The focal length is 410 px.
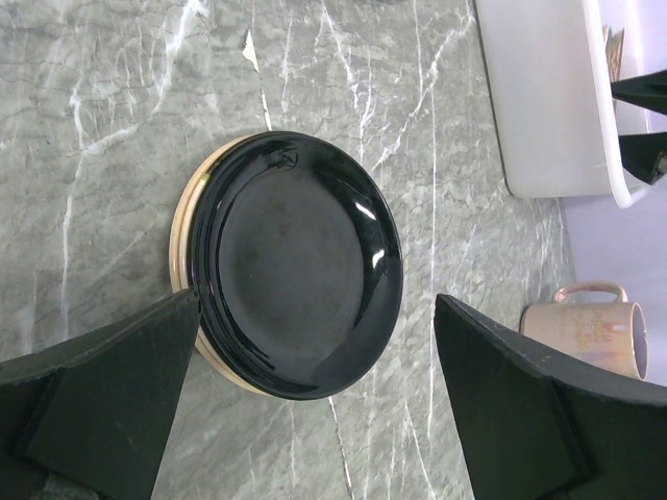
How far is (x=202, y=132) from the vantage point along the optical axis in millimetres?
225

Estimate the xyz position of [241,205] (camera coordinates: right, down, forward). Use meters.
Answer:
(-0.047, -0.024, 0.212)

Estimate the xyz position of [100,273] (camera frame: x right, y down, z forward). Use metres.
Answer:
(-0.105, 0.009, 0.183)

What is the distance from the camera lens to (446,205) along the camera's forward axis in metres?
0.41

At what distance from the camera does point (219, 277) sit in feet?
0.65

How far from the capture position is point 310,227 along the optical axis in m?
0.25

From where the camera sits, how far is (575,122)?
43.4 cm

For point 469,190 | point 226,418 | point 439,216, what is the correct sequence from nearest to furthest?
point 226,418 < point 439,216 < point 469,190

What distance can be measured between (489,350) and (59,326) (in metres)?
0.17

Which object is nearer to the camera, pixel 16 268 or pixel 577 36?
pixel 16 268

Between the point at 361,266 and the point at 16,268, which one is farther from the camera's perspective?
the point at 361,266

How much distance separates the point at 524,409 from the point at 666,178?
73.9cm

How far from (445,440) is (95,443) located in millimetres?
344

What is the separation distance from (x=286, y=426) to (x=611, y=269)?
2.263ft

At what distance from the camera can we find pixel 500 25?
18.98 inches

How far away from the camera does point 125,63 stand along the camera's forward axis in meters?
0.20

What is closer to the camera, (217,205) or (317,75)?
(217,205)

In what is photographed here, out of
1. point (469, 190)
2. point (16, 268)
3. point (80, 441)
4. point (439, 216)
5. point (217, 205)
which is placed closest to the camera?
point (80, 441)

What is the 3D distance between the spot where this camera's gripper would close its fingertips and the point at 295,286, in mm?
91

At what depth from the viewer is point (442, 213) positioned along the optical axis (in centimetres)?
39.9

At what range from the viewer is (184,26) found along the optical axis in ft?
0.73

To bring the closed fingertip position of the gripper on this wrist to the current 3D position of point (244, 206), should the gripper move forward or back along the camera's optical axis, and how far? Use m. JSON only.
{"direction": "forward", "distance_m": 0.065}

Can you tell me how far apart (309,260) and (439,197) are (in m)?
0.20

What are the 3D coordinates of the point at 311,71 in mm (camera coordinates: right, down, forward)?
(-15, -129, 289)

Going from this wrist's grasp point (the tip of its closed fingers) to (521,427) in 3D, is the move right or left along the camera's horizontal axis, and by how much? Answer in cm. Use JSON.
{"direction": "right", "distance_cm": 4.3}

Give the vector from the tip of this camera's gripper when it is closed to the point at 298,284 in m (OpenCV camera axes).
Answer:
(-0.014, 0.001, 0.091)

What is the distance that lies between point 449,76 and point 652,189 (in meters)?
0.44
